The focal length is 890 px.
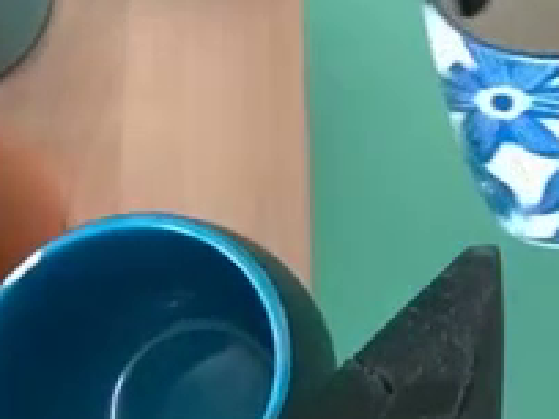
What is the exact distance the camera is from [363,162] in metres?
0.525

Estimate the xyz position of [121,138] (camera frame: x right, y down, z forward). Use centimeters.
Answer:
(-6.3, -3.0, 39.0)

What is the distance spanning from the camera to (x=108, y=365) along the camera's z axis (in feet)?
1.090

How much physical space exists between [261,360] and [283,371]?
10.3 cm

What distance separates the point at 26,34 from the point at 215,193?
4.10 inches

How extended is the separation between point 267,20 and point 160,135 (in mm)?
68

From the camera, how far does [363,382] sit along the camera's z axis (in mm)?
72

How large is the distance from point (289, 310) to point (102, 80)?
0.182m

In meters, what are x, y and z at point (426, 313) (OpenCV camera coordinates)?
(0.014, 0.010, 0.085)

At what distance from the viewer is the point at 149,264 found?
0.951 ft

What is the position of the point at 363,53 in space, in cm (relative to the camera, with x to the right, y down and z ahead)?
(5.2, -9.6, 54.6)

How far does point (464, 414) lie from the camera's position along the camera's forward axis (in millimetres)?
66

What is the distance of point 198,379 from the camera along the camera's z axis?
349 millimetres

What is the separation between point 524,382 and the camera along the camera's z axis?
478 millimetres

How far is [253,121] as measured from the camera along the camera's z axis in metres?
0.386

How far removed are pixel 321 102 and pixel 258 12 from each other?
5.72 inches

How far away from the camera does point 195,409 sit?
1.145 ft

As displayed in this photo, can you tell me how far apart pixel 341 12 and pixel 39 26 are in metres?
0.210
